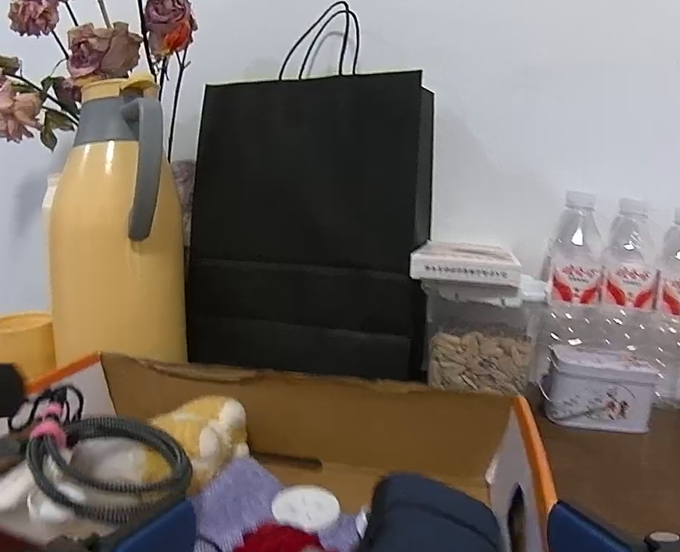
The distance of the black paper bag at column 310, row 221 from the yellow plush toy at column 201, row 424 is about 28.5 cm.
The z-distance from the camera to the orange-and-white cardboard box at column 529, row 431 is 27.7 cm.
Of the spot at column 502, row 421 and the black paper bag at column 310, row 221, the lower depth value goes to the spot at column 502, row 421.
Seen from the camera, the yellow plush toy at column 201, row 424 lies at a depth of 31.0 cm.
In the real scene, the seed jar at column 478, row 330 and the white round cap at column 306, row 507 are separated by 26.7 cm, point to point.
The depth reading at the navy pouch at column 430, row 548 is 20.0 cm.
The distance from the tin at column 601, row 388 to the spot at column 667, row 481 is 11.9 cm.
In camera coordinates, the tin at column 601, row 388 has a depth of 45.2 cm.
